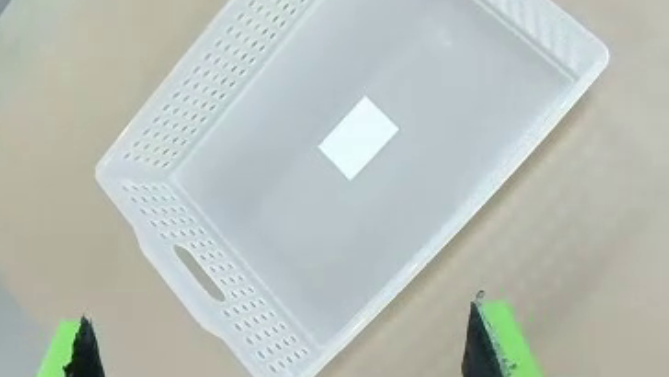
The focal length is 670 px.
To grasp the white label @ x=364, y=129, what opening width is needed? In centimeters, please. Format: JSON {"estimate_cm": 3.4}
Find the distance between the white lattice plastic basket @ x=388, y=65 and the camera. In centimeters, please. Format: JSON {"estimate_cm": 46.5}
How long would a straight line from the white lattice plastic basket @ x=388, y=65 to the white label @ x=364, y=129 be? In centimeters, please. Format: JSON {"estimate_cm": 4.9}
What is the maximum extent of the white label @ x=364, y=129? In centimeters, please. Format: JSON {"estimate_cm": 5.0}
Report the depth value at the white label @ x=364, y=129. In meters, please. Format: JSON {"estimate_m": 0.467}
